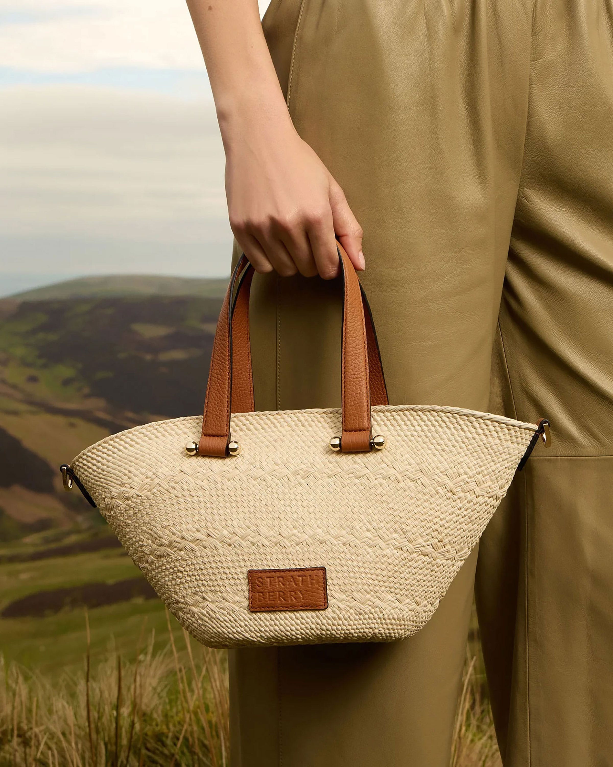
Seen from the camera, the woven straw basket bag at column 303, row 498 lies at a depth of 77.1 cm.
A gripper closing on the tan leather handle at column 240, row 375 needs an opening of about 12.0 cm.
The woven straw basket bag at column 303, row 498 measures 30.5 cm across.
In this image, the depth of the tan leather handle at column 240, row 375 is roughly 83.2 cm.
